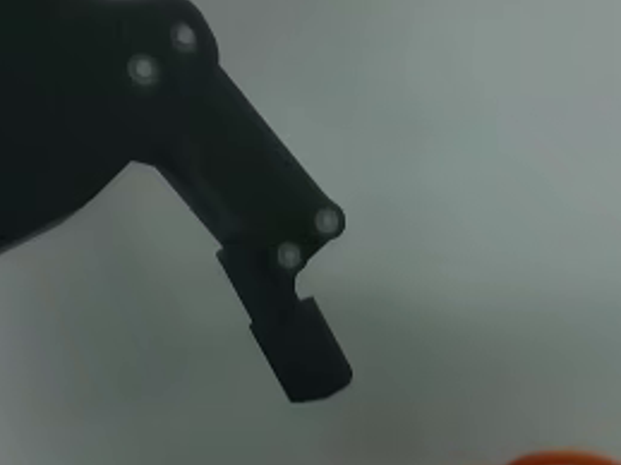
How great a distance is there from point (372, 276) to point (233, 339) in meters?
0.037

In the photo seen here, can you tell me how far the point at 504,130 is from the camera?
367 mm

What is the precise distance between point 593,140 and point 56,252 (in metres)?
0.136

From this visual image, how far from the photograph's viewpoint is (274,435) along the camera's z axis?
329 mm

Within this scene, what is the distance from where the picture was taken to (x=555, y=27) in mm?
382

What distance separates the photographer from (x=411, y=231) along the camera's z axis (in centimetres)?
35.4

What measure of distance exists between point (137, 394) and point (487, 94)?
4.64 inches

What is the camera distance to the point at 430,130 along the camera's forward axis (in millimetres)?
367

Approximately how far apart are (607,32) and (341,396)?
12.3 cm

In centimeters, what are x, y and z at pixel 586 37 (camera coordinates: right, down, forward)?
(7.1, -5.0, 38.1)

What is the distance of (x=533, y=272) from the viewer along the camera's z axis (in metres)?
0.349

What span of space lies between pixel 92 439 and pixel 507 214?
0.374 ft

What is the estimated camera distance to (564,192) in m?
0.359

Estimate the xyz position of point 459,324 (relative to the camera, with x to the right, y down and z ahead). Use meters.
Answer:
(0.035, 0.022, 0.342)

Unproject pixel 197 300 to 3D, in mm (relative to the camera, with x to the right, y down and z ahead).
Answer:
(-27, 16, 346)

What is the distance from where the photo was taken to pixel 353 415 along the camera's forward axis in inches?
13.05

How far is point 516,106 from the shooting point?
371 mm

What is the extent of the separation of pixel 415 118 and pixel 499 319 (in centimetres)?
5.9
